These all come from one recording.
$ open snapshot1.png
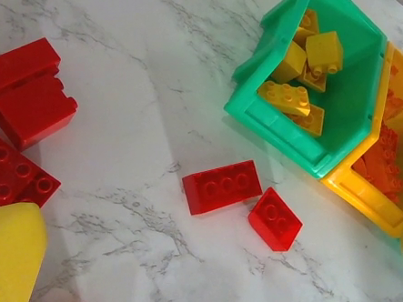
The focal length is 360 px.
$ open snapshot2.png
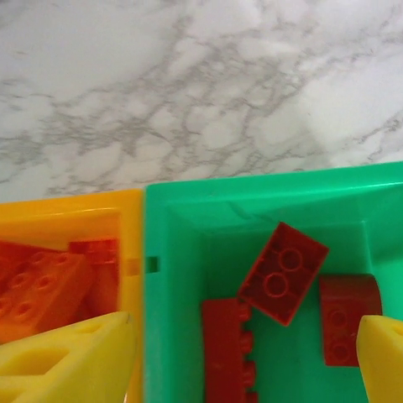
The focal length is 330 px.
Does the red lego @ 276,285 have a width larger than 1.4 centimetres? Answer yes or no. Yes.
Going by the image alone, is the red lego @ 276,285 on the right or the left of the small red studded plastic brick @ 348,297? left
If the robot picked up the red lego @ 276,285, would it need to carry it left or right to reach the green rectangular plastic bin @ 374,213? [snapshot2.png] right
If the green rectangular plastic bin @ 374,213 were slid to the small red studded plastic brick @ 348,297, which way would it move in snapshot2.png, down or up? down
